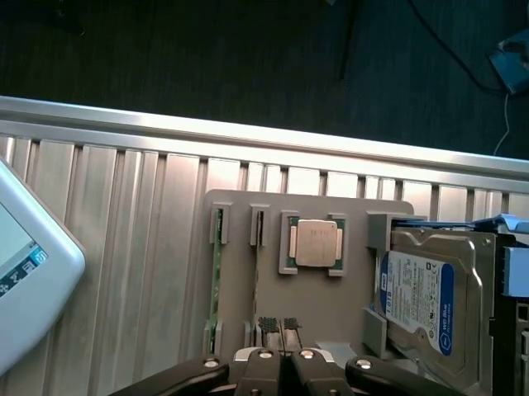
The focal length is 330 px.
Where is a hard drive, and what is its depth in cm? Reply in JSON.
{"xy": [434, 286], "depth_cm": 22.2}
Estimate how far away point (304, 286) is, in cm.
31.4
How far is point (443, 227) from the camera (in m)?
0.23
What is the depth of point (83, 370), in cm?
30.1
